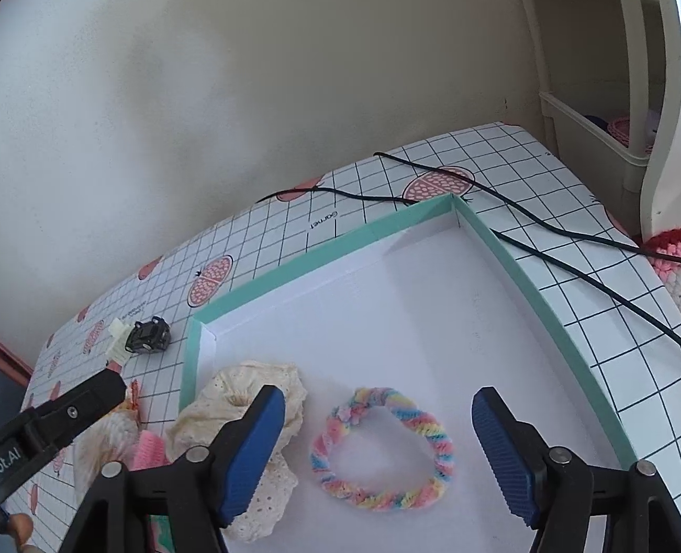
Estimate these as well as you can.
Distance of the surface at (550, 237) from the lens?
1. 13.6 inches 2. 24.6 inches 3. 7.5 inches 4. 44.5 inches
3
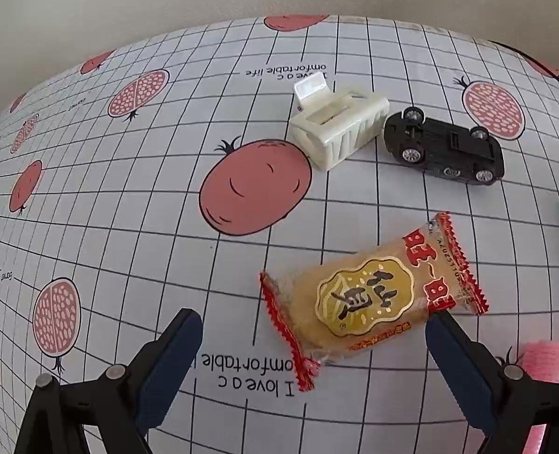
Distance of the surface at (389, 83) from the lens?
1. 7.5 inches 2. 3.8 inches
1
